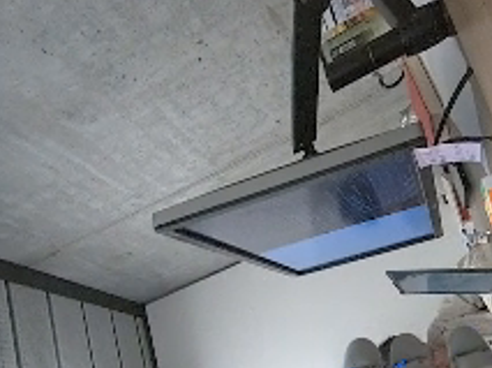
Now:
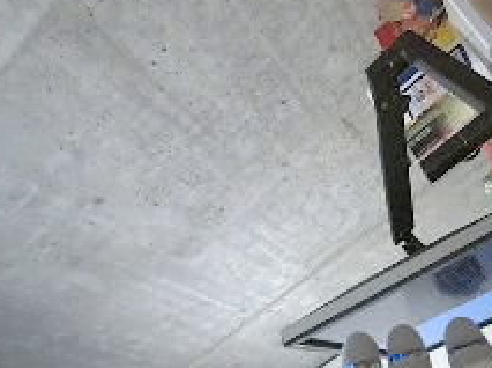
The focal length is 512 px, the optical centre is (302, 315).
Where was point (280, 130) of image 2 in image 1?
[199, 1]
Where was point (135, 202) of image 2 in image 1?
[19, 42]
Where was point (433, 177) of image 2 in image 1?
[336, 84]
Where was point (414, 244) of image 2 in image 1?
[310, 151]
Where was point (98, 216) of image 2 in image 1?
out of view
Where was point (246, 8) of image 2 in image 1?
out of view
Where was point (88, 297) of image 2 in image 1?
out of view
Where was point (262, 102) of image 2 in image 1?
out of view
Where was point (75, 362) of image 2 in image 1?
out of view
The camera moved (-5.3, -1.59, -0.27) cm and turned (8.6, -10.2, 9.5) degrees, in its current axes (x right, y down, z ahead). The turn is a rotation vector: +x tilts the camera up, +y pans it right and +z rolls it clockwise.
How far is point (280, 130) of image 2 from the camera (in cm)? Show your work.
In image 1: (199, 1)
Lens distortion: small, but non-square pixels can throw off triangulation
Estimated depth ≈ 128.1 cm
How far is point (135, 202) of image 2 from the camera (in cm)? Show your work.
In image 1: (19, 42)
Lens distortion: small, but non-square pixels can throw off triangulation
Estimated depth ≈ 128.4 cm
